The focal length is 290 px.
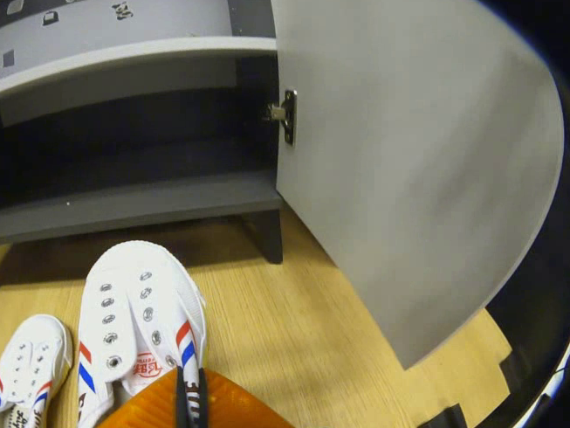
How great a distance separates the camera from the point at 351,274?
22.1 centimetres

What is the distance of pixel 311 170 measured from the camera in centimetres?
25.6

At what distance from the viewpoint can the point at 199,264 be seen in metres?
0.36

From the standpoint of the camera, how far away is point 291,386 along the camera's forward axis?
0.756 feet

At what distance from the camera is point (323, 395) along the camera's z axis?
0.741 ft

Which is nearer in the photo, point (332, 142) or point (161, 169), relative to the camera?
point (332, 142)

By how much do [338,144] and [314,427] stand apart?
0.28 m

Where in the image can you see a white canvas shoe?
(138,311)

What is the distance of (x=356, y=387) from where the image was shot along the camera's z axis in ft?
0.78

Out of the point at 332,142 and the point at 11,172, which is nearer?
the point at 332,142

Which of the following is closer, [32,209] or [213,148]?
[32,209]

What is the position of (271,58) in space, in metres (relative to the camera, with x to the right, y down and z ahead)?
(0.003, -0.211, 0.292)

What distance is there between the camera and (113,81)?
1.273 ft

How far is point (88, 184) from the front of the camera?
0.31 meters

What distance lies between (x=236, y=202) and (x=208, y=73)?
34.3cm

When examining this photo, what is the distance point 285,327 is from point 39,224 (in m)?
0.31

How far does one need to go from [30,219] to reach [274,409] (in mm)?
362

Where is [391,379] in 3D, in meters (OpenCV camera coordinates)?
(0.141, 0.195, 0.248)
